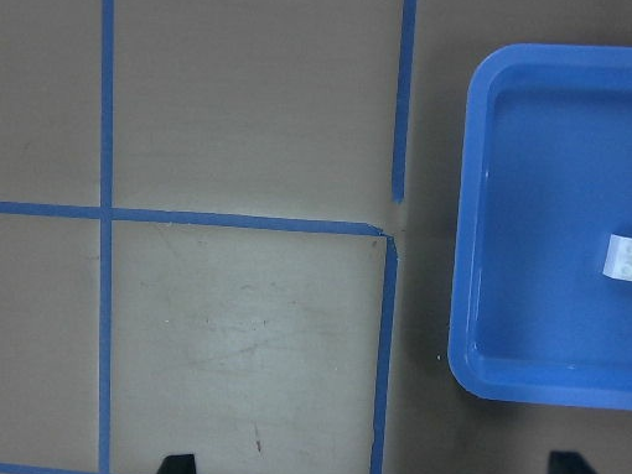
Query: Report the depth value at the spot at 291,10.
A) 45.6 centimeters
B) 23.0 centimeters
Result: A) 45.6 centimeters
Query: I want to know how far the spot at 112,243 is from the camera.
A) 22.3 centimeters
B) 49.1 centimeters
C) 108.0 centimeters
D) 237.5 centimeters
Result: B) 49.1 centimeters
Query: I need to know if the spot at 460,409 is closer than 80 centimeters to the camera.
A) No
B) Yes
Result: B) Yes
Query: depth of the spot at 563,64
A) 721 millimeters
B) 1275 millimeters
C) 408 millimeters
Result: C) 408 millimeters
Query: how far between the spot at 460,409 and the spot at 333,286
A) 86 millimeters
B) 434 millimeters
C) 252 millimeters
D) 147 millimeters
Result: D) 147 millimeters
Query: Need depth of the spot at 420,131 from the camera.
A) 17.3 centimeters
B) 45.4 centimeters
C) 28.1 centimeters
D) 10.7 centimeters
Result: B) 45.4 centimeters
